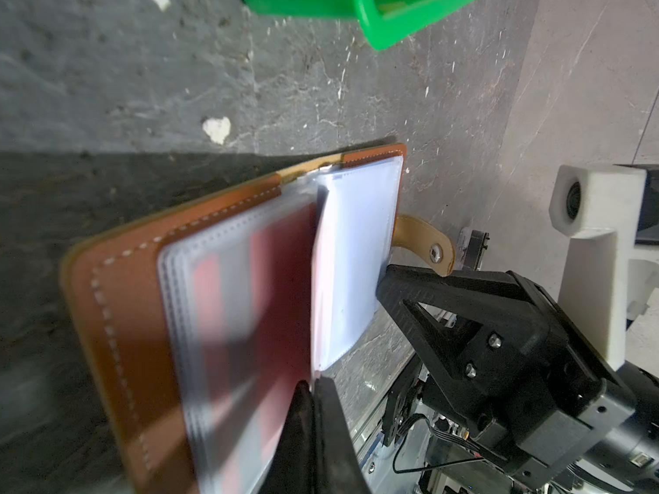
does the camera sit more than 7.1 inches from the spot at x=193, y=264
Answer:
no
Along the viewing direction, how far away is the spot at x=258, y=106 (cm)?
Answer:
about 8.5 centimetres
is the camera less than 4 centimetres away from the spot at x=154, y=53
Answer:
no
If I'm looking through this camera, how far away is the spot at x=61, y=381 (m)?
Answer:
about 0.063 metres
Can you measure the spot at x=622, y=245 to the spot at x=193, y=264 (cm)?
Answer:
about 17.2 centimetres
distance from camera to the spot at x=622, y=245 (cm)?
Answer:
about 13.4 centimetres
